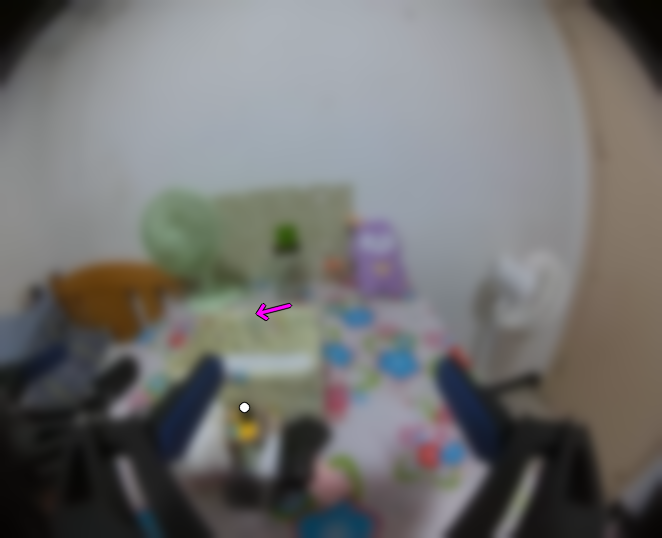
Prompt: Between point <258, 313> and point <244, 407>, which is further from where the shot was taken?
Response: point <258, 313>

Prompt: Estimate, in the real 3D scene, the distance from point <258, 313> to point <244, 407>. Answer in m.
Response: 0.165 m

